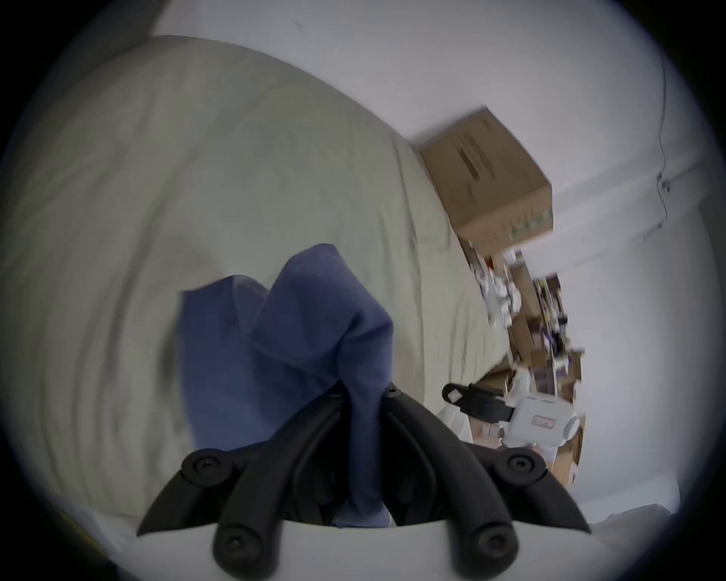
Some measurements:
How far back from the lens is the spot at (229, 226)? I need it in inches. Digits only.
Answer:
9.1
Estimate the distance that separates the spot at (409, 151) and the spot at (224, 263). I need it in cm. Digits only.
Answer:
110.9
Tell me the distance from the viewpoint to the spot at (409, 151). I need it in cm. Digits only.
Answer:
96.9
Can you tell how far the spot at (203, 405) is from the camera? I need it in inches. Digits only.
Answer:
5.9
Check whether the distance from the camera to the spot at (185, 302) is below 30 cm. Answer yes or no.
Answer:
yes
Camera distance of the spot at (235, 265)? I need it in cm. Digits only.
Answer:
22.5
